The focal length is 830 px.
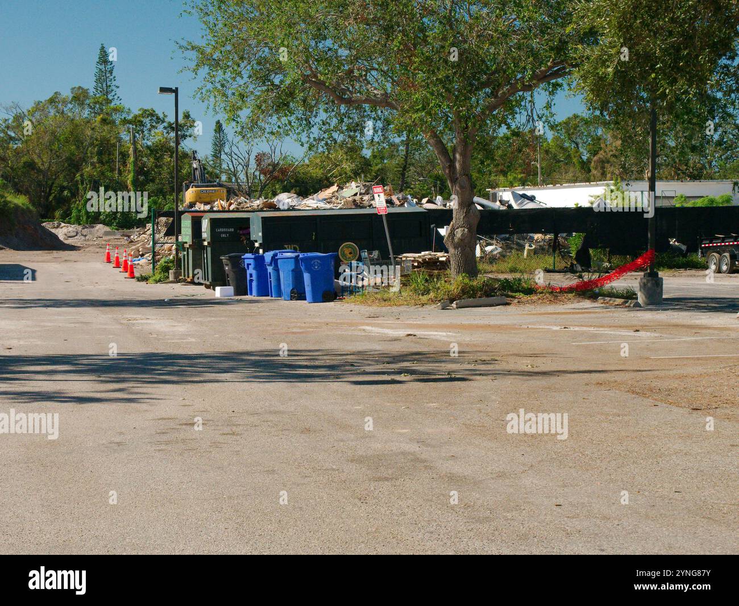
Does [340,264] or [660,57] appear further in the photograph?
[340,264]

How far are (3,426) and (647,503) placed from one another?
19.6 ft

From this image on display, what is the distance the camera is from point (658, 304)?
19797mm

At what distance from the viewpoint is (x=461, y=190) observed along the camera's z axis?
2166cm

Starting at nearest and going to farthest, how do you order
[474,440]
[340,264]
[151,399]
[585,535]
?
[585,535]
[474,440]
[151,399]
[340,264]

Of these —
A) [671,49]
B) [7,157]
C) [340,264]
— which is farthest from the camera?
[7,157]

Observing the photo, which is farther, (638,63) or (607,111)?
(607,111)

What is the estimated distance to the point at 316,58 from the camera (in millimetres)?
20453

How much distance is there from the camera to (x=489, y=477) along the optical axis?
628 cm

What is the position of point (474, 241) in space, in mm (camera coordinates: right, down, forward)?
(2805, -1650, 22109)

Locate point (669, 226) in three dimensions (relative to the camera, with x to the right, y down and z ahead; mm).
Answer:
(13003, -3315, 35844)

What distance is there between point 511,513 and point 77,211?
77.4 meters

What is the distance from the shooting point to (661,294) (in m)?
19.8

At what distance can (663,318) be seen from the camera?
17359 mm

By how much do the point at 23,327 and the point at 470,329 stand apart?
9089mm

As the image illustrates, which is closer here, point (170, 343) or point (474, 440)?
point (474, 440)

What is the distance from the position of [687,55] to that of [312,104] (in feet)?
38.1

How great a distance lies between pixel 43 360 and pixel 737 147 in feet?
56.7

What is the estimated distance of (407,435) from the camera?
763 cm

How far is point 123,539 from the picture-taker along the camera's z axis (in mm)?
4953

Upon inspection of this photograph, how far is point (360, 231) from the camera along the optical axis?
97.2ft

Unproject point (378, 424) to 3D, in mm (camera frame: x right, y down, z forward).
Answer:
(86, 1187, 8086)

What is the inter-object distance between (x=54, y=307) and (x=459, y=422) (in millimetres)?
16442
